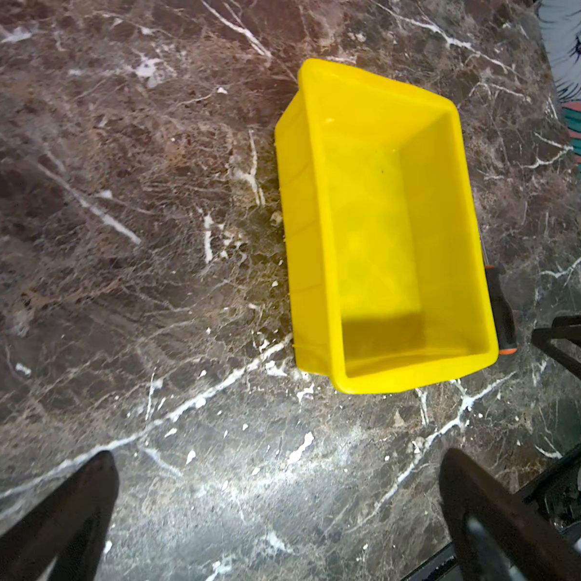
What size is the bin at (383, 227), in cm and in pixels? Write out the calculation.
Actual span ≈ 25.1 cm
Edges: (345, 65), (406, 390)
Span in the image = √((406 − 345)² + (390 − 65)²) = 331 px
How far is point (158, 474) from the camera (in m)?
0.24
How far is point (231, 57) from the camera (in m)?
0.32
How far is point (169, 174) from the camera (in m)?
0.28
